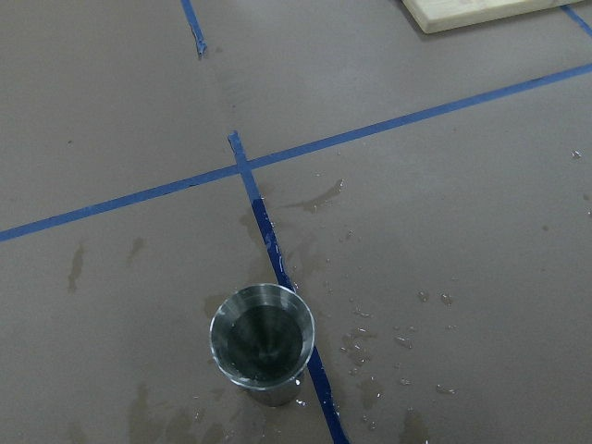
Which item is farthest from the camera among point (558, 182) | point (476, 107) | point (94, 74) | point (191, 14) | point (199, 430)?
point (191, 14)

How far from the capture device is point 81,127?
405 millimetres

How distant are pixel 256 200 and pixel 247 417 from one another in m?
0.169

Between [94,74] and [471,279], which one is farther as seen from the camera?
[94,74]

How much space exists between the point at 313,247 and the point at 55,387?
0.683ft

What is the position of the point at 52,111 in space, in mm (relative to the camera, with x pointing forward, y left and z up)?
(415, 236, 109)

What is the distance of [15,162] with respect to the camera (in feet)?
1.268

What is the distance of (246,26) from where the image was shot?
0.470 m

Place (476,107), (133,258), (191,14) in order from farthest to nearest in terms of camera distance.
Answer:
(191,14)
(476,107)
(133,258)

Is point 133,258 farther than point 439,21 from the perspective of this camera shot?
No

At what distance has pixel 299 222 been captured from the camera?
0.354 metres

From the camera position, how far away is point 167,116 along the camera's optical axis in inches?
16.16

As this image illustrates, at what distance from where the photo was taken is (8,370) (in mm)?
301

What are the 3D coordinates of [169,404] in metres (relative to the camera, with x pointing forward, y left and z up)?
(0.289, 0.085, -0.121)

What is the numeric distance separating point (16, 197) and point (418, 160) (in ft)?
1.153

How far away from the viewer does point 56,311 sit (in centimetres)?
32.0

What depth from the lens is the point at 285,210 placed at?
1.180 ft

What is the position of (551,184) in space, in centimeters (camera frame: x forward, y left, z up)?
(36.8, -21.9, 3.4)

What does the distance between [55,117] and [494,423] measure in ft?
1.469

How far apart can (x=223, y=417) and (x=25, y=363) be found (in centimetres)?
14.8

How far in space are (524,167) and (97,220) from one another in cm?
36.9

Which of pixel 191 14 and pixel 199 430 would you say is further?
pixel 191 14

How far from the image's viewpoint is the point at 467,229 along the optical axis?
348mm
